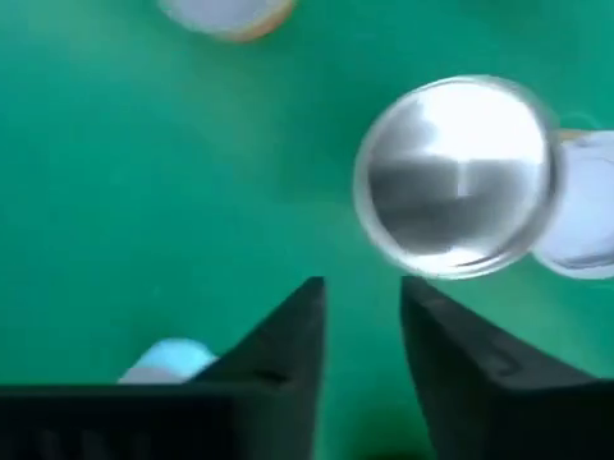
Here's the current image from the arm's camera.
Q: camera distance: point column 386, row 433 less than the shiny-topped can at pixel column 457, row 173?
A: no
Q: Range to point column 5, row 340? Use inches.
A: Looks like 12.6 in.
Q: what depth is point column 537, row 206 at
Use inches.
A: It's roughly 5.5 in from the lens.
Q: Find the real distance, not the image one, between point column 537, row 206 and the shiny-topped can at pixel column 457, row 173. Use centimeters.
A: Around 3.0 cm.
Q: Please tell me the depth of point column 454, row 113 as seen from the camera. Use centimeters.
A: Roughly 13.7 cm from the viewpoint.
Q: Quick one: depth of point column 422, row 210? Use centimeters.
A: 14.6 cm or so.
